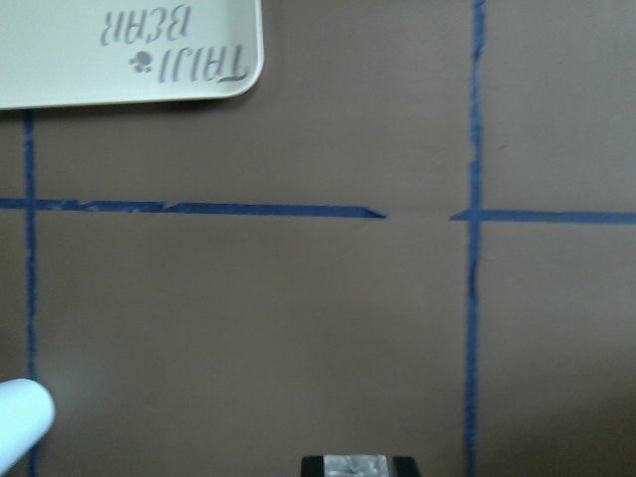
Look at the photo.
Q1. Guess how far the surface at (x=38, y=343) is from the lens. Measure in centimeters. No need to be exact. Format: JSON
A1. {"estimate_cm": 42}

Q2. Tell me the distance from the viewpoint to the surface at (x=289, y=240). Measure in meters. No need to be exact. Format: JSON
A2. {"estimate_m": 0.40}

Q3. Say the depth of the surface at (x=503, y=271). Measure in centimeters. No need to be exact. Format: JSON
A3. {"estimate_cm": 39}

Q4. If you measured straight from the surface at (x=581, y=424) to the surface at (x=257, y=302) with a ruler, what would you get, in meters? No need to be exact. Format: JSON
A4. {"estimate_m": 0.29}

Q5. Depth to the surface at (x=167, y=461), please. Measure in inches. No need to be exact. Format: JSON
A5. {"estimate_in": 16}

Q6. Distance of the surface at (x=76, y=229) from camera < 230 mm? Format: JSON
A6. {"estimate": false}

